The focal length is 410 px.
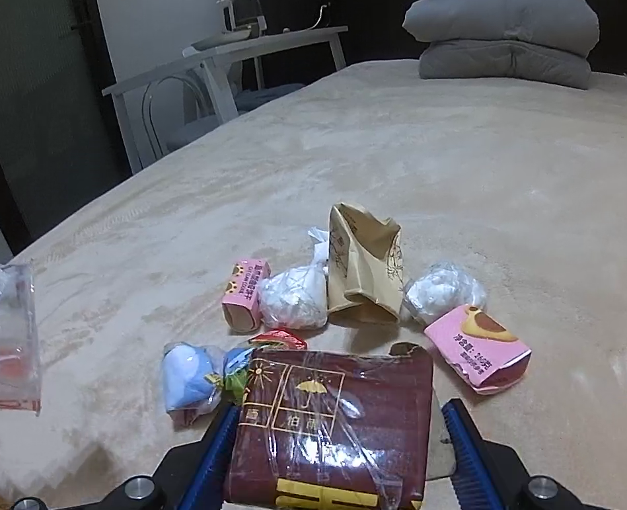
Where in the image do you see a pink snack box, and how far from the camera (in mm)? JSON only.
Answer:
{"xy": [478, 355], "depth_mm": 214}

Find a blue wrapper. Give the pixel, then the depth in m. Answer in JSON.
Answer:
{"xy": [186, 382], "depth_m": 0.233}

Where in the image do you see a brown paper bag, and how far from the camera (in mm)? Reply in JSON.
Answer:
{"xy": [365, 276], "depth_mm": 261}

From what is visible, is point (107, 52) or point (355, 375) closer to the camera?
point (355, 375)

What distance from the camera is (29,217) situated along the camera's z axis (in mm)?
1234

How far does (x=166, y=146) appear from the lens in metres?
1.599

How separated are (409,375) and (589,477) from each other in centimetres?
14.4

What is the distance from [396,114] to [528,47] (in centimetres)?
73.0

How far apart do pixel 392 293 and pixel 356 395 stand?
0.587ft

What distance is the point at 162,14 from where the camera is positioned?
1613mm

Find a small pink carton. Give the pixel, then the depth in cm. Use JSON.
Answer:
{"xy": [247, 294], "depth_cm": 31.3}

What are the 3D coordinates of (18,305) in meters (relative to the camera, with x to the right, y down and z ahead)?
(-0.128, 0.017, 0.141)

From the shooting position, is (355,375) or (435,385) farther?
(435,385)

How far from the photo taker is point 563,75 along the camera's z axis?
1.069m

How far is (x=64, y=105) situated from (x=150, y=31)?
568mm

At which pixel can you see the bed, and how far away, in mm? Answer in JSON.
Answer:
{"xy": [575, 282], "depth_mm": 275}

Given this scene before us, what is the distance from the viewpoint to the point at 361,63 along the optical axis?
67.18 inches

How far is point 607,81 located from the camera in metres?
1.115

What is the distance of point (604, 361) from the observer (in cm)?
20.6

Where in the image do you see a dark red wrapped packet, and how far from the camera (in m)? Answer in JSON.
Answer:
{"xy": [335, 434], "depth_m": 0.092}

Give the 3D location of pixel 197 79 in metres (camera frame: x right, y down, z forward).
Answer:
(-0.561, -0.863, 1.786)

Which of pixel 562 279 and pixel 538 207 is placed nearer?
pixel 562 279

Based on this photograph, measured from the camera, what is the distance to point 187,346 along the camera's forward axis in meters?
0.255
